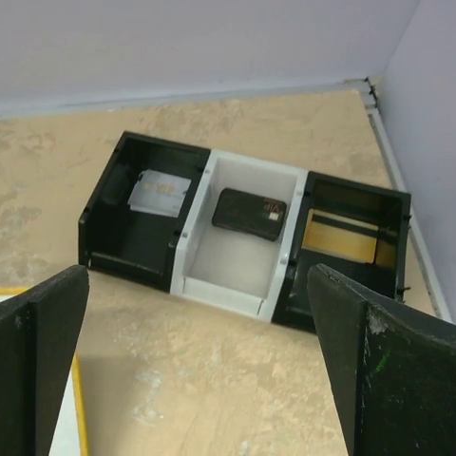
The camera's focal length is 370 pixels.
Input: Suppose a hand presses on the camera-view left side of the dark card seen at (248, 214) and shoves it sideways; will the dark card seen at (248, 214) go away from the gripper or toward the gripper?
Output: Away from the gripper
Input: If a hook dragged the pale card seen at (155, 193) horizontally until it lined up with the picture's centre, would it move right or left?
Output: Right
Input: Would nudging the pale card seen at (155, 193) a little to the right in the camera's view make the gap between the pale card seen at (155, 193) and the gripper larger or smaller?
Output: Smaller
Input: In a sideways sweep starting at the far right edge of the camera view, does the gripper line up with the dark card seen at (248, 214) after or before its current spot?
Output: Before
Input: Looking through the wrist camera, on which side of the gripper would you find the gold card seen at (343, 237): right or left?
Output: Right
